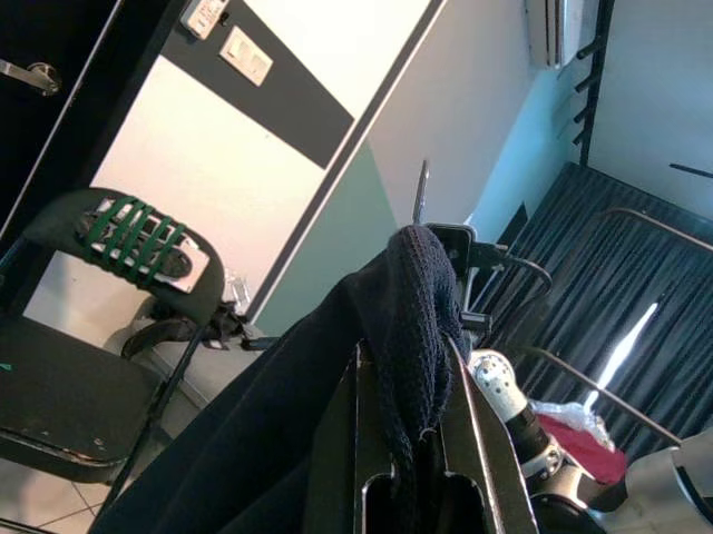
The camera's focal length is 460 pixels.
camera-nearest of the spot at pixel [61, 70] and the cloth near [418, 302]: the cloth near [418, 302]
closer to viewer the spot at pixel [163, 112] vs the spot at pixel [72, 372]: the spot at pixel [72, 372]
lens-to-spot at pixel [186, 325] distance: 121.6 centimeters
